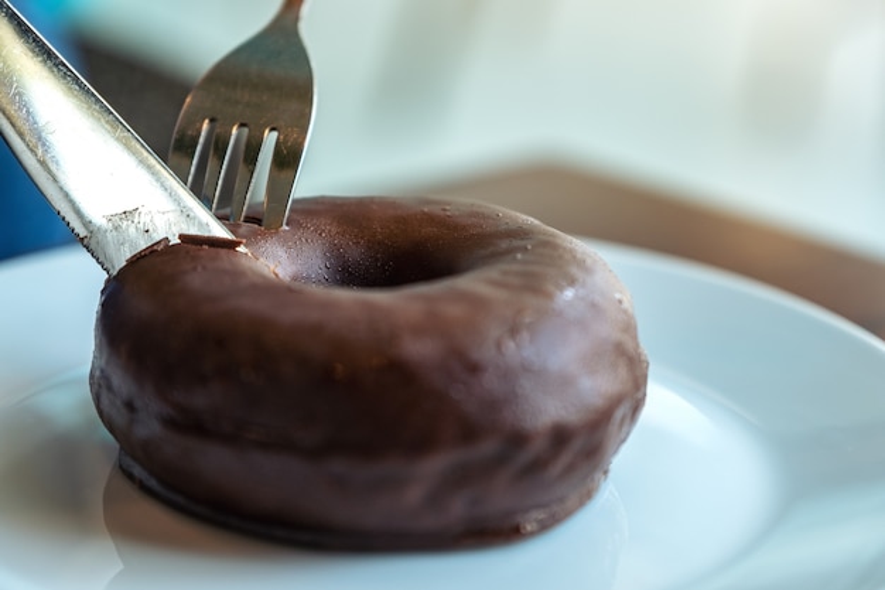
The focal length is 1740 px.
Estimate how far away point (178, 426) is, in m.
0.266
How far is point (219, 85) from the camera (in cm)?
32.4
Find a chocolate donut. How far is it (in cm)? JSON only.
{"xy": [371, 372], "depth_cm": 26.0}
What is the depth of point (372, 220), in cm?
30.6
